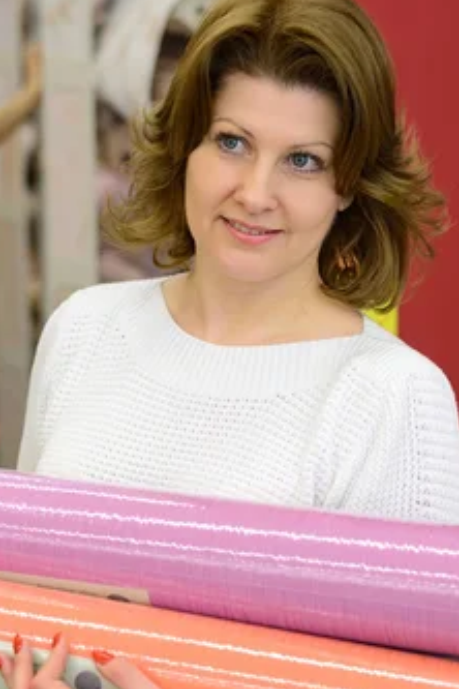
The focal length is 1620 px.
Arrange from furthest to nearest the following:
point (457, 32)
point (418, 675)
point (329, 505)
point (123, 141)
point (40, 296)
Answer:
1. point (40, 296)
2. point (123, 141)
3. point (457, 32)
4. point (329, 505)
5. point (418, 675)

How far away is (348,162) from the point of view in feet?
4.66

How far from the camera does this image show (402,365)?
140 cm

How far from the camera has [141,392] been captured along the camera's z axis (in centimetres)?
150

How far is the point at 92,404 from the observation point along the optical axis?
1522mm

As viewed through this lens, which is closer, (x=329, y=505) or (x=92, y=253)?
(x=329, y=505)

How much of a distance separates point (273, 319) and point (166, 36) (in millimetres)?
2157

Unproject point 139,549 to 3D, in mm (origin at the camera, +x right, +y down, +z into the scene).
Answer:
(-70, 159, 1257)

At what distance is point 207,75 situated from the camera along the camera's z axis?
1.45 meters

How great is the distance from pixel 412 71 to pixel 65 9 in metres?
1.59

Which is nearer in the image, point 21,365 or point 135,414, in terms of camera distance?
point 135,414

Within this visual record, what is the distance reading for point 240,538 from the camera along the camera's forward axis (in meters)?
1.23

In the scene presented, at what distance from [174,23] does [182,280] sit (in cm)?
197

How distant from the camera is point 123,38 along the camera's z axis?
12.2 ft

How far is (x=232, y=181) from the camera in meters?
1.42

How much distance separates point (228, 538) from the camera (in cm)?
123

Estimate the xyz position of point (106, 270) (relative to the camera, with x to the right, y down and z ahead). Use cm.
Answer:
(-31, -19, 411)

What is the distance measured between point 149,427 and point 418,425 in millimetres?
248

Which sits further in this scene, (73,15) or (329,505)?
(73,15)

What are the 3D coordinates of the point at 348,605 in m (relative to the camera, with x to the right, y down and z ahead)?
(0.09, 0.19, 1.20)

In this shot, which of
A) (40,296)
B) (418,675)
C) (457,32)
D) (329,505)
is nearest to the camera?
(418,675)

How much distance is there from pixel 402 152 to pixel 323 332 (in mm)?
188

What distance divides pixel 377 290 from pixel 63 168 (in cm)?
268
